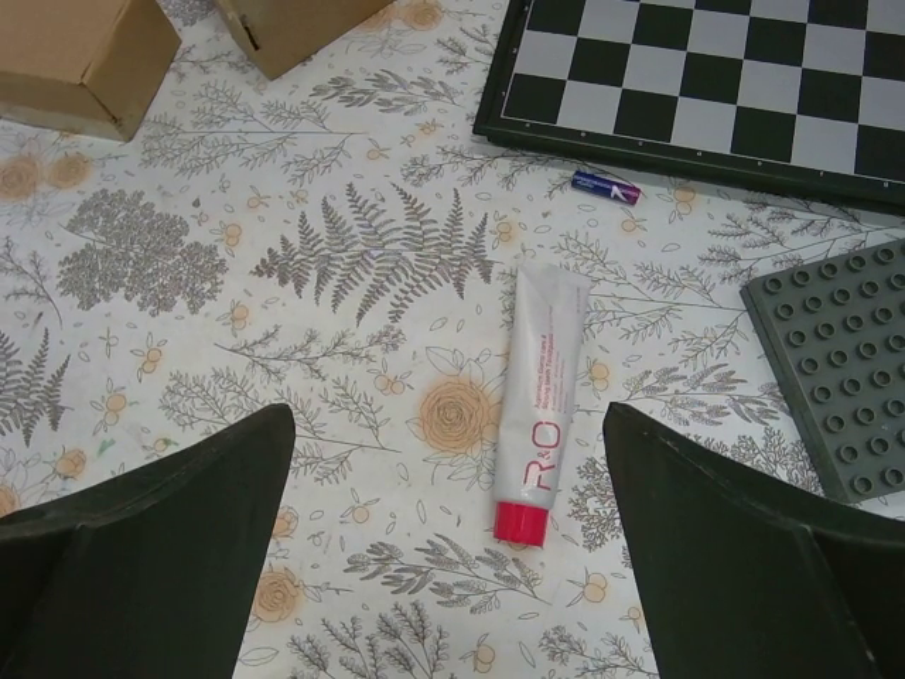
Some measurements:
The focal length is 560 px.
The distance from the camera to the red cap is 11.0 in.
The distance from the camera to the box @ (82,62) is 14.1 in.
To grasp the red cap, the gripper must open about 1.0 in.
